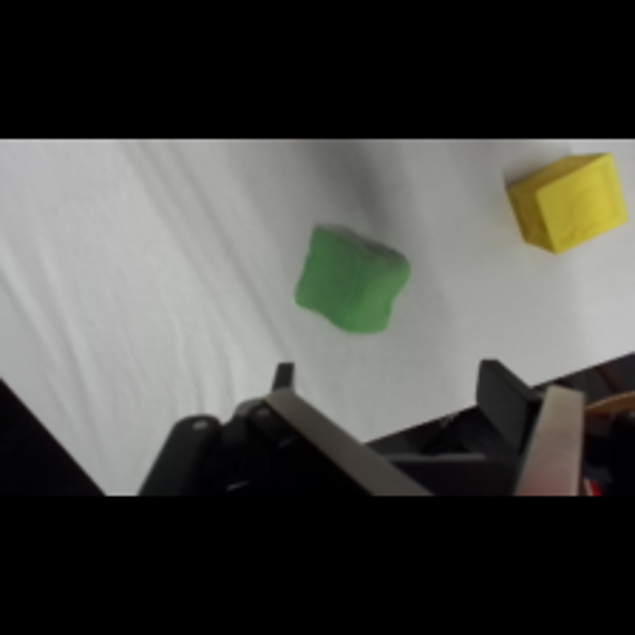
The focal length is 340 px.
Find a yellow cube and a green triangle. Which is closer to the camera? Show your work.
Yellow cube: at (571, 202), depth: about 26.3 cm
Green triangle: at (350, 279), depth: about 29.8 cm
Depths: 26.3 < 29.8
Answer: yellow cube
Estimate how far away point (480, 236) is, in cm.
32.4
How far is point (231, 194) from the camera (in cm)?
32.1
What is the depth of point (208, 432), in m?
0.098
